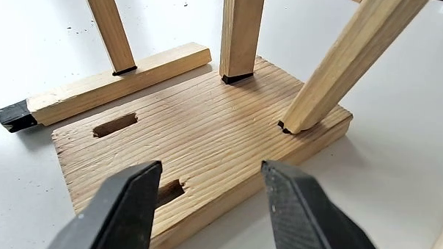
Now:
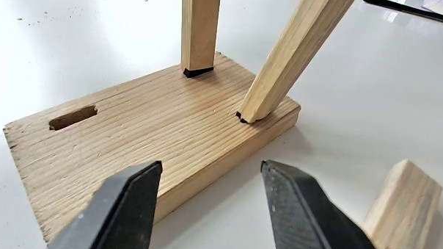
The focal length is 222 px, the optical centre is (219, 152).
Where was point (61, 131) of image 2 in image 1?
[103, 139]
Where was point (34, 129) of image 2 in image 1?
[79, 136]
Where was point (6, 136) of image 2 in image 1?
[55, 142]
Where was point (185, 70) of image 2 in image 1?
[224, 76]
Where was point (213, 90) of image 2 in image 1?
[252, 97]
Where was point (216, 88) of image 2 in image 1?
[256, 95]
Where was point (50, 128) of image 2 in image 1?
[94, 135]
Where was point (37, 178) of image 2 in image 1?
[80, 185]
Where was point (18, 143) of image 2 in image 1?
[65, 149]
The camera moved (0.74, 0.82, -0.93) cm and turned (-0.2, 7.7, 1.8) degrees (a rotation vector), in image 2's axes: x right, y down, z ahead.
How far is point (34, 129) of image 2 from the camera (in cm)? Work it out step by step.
Match in image 1: (79, 136)
Lens distortion: small
Corrected for the turn = (79, 136) rotated by (0.2, -7.7, -1.8) degrees = (33, 139)
Shift in y = 139 - 129 = 10 px
Pixels from centre = 139 - 152 = -13 px
Depth = (focal length * move down - pixels from centre * move ahead) / shift = (222 * 0.82 - (-13) * (-0.93)) / 10 = (182.04 - 12.09) / 10 = 169.95 / 10 = 17.0 cm
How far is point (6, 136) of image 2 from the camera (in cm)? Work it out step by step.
Match in image 1: (55, 142)
Lens distortion: small
Corrected for the turn = (55, 142) rotated by (0.2, -7.7, -1.8) degrees = (3, 146)
Shift in y = 146 - 136 = 10 px
Pixels from centre = 146 - 152 = -6 px
Depth = (focal length * move down - pixels from centre * move ahead) / shift = (222 * 0.82 - (-6) * (-0.93)) / 10 = (182.04 - 5.58) / 10 = 176.46 / 10 = 17.6 cm
